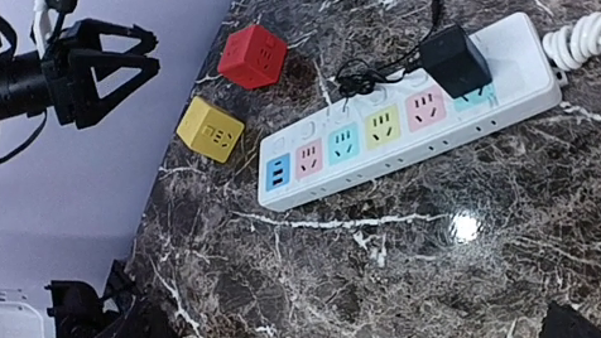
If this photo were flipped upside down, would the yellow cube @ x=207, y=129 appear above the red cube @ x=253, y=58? yes
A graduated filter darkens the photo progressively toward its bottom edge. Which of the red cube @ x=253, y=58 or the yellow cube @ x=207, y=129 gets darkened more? the yellow cube
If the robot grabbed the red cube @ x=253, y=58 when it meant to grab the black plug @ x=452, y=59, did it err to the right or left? left
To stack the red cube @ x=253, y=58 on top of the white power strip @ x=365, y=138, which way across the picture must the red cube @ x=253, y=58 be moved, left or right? right
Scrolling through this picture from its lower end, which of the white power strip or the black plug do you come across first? the white power strip
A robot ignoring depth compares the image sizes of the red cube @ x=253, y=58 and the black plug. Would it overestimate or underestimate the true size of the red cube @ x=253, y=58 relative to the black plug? underestimate
